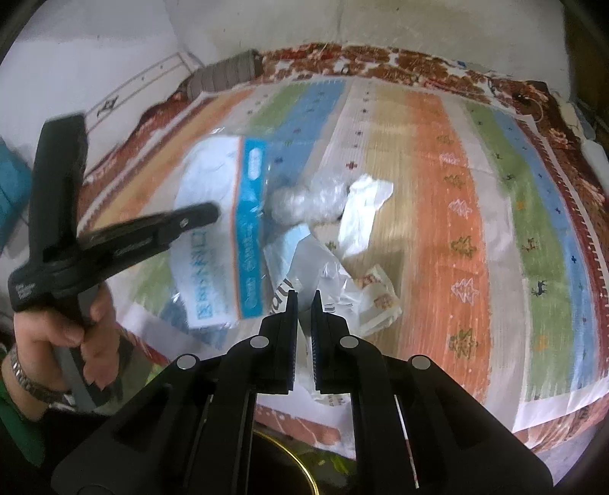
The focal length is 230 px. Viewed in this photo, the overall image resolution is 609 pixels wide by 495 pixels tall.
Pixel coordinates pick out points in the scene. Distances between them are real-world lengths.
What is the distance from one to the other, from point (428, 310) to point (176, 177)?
566mm

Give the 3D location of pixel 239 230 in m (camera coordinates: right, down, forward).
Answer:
(-0.057, -0.010, 0.208)

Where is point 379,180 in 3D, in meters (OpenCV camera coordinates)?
(0.120, -0.093, 0.341)

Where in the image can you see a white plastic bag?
[316, 274]

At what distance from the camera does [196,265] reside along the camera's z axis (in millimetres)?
188

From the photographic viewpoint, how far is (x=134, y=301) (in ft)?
1.01

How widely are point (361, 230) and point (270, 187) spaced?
0.18 meters

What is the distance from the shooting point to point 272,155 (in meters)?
0.46

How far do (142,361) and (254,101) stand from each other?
1.14m

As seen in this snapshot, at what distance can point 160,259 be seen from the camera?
0.35m

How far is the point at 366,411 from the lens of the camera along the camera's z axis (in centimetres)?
4.7

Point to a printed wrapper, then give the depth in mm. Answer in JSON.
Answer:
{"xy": [381, 297], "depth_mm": 209}

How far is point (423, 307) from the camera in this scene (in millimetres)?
244

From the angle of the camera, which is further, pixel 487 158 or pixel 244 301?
pixel 487 158

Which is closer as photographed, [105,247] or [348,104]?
[105,247]

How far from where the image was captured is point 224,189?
0.20 m

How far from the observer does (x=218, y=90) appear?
0.86m

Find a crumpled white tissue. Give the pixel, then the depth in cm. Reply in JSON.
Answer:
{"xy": [365, 209], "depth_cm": 31.9}

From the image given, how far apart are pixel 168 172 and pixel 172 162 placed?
46mm

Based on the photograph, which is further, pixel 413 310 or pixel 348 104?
pixel 348 104
